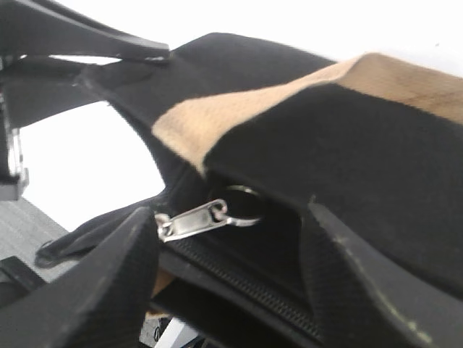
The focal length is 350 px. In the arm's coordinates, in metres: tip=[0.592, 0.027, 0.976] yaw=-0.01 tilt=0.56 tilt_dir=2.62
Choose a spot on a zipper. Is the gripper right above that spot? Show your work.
Zipper: pixel (247, 280)
Spot straight below the gripper: (253, 218)
Gap right in the image ≈ 0.002 m
Gap up in the image ≈ -0.020 m
Image right, in the arm's axes = (cos(yaw), sin(yaw)) = (cos(-0.01), sin(-0.01)) = (1.000, -0.010)
Image up, in the arm's axes = (-sin(yaw), cos(yaw)) = (0.010, 1.000)
Move = gap right × image right + gap up × image up = 0.002 × (1.000, -0.010) + (-0.020) × (0.010, 1.000) = (0.002, -0.020) m
Target = tip + move = (0.592, 0.027) + (0.002, -0.020) = (0.594, 0.007) m
Distance to move = √(0.002² + (-0.020)²) = 0.02010 m
Lined up (within 0.02 m)? 0.02010 ≥ 0.02, so no
